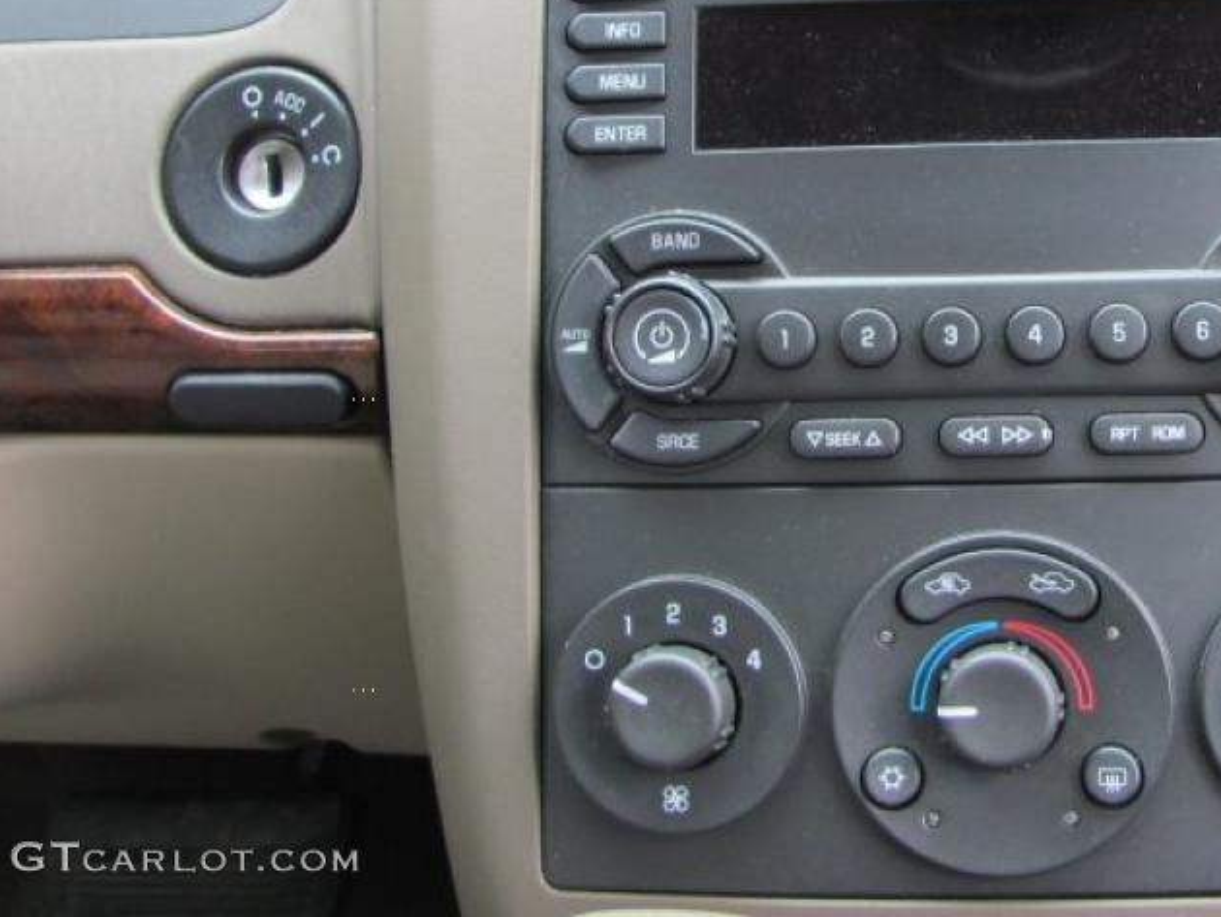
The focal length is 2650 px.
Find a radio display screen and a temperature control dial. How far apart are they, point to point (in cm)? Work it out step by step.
Radio display screen: at (993, 72), depth ≈ 59.3 cm
Temperature control dial: at (1001, 704), depth ≈ 56.5 cm
Offset across the image ≈ 13.6 cm
Depth offset = 59.3 - 56.5 = 2.8 cm
Straight-line distance = √(offset across the image² + depth offset²) = √(13.6² + 2.8²) = 13.9 cm
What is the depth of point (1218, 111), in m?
0.590
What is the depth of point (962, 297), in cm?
58.0
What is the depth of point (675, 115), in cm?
59.3
